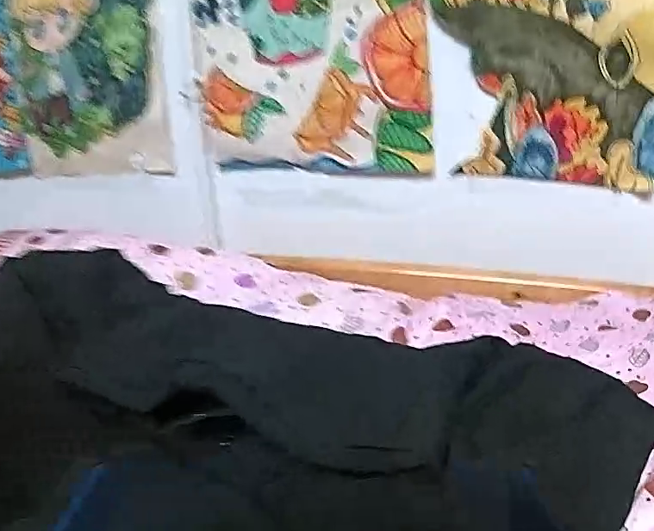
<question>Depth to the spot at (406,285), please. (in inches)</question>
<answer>The depth of the spot at (406,285) is 21.8 in.</answer>
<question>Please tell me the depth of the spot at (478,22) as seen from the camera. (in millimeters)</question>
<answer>Looking through the camera, the spot at (478,22) is about 485 mm away.</answer>
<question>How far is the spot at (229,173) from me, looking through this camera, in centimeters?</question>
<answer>In camera coordinates, the spot at (229,173) has a depth of 63.4 cm.</answer>
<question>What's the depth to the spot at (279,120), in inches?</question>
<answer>The spot at (279,120) is at a depth of 23.1 in.</answer>
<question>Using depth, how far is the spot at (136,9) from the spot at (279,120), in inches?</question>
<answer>In the real scene, the spot at (136,9) and the spot at (279,120) are separated by 9.2 in, point to point.</answer>
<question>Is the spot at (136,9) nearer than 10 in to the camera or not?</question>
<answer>Nope</answer>
